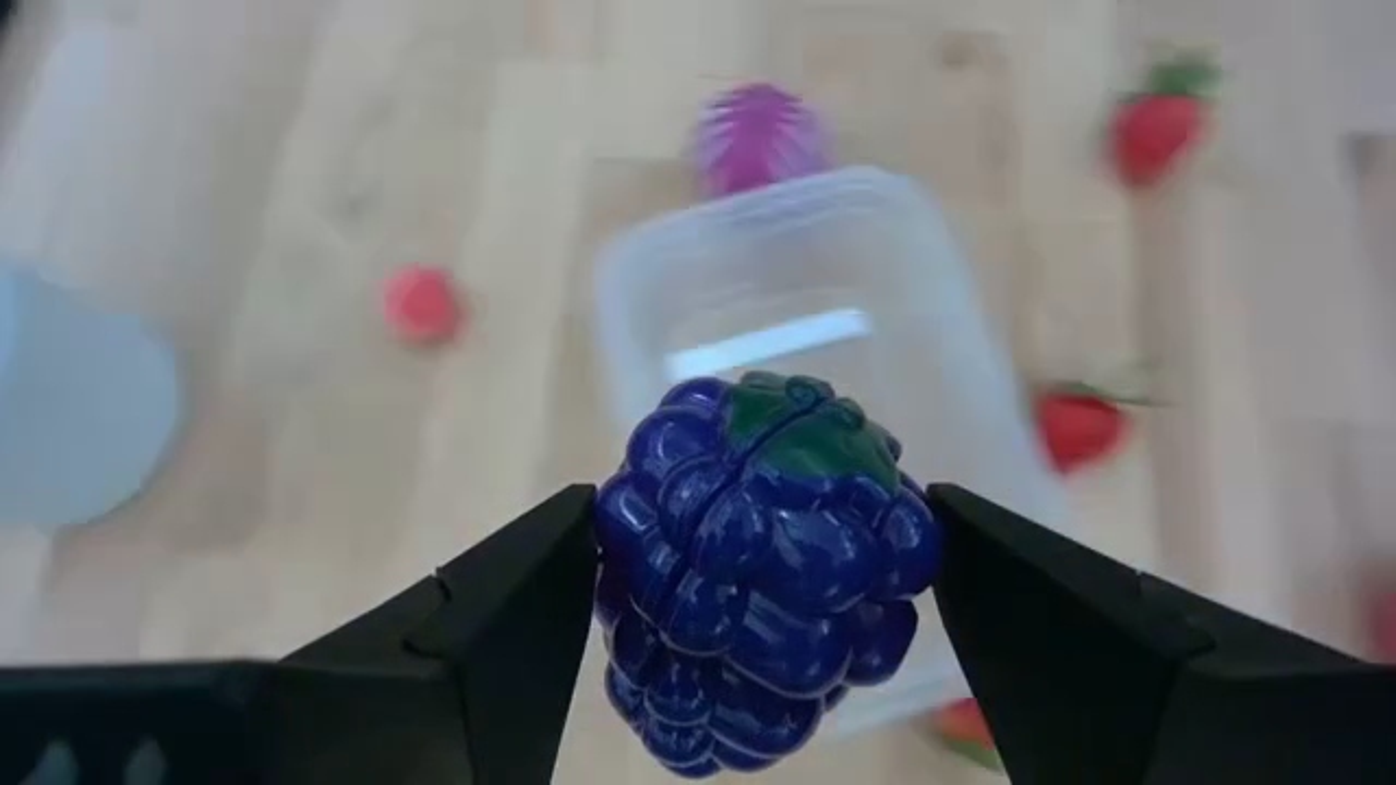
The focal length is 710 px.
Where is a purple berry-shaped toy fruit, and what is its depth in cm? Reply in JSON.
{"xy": [768, 533], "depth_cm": 8.3}
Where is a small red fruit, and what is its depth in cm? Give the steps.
Position in the image: (1161, 116)
Edges: (1137, 94), (1192, 146)
Apparent span = √((1192 - 1137)² + (146 - 94)²) = 76 px
True span ≈ 3.1 cm
Distance from the camera = focal length · true span / apparent span = 710 · 3.1 / 76 = 29.0 cm
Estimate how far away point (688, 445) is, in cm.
9.4
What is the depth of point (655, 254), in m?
0.248
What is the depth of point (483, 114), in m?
0.323
